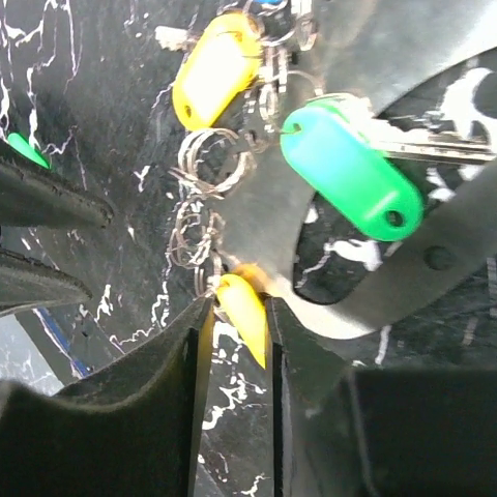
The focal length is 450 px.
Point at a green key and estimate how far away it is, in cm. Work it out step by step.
Position in the image: (330, 155)
Edge pixels: (292, 113), (412, 232)
Size in the image = √((412 - 292)² + (232 - 113)²) = 169 px
Actual size ≈ 5.0 cm
Depth = focal length · actual size / size in the image = 450 · 5.0 / 169 = 13.3 cm
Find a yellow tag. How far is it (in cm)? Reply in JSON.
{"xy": [235, 294], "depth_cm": 18.3}
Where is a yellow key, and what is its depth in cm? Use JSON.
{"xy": [221, 67], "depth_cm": 15.2}
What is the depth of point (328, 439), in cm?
4.9
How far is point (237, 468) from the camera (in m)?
0.243
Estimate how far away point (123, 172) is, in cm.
21.8
